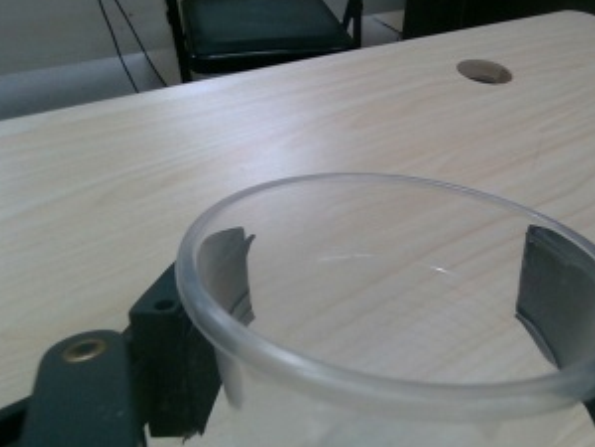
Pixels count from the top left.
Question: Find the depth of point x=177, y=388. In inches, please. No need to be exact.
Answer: 3 inches

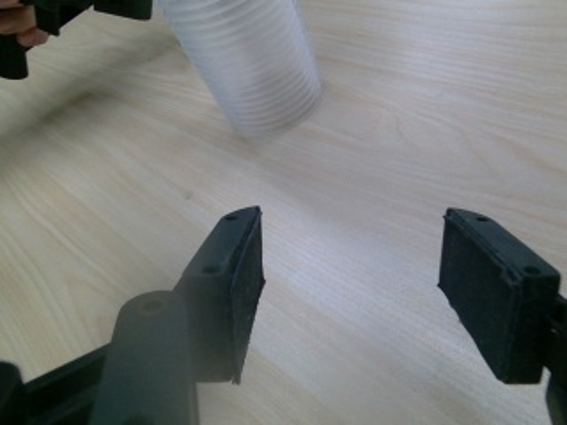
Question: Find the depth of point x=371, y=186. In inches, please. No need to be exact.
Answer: 8 inches

